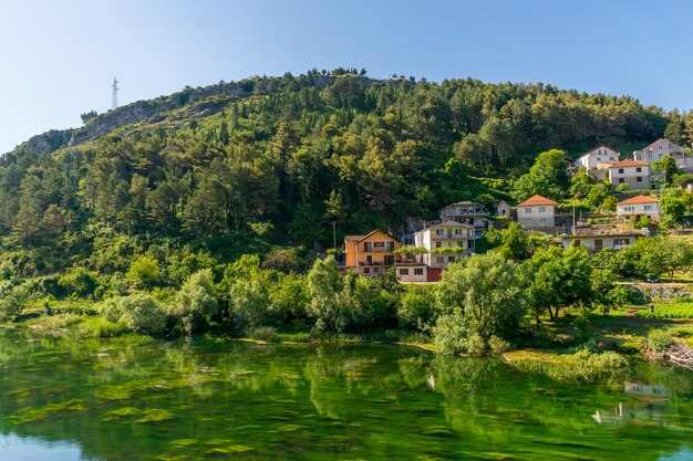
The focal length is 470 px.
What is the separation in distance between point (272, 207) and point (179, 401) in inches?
1803

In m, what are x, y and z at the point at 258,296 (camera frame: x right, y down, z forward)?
(-8.18, 6.17, 43.88)

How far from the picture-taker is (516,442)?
18.3 meters

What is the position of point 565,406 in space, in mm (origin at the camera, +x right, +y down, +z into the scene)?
(10549, 8493, 22781)

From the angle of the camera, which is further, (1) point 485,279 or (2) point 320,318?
(2) point 320,318

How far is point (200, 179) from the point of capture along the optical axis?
6756cm

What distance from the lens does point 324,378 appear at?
97.1 ft

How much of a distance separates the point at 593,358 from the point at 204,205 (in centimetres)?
5131

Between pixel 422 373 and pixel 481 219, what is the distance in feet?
132

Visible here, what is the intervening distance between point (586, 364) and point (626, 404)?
25.4ft

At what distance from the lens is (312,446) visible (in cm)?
1845

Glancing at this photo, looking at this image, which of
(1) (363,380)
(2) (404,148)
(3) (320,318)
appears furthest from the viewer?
(2) (404,148)

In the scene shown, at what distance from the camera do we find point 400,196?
70562mm

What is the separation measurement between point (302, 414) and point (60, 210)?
7057 cm

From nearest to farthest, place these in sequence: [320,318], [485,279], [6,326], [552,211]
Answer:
[485,279], [320,318], [6,326], [552,211]

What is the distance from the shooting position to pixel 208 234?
66.9 metres

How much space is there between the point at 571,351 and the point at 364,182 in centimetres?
4236

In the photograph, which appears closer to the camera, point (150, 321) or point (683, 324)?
point (683, 324)

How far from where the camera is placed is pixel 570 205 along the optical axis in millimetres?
70125

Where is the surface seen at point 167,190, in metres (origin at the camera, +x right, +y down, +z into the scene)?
(-26.10, -5.82, 68.94)

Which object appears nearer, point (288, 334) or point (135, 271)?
point (288, 334)

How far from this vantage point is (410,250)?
184 ft

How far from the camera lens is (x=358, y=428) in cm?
2042
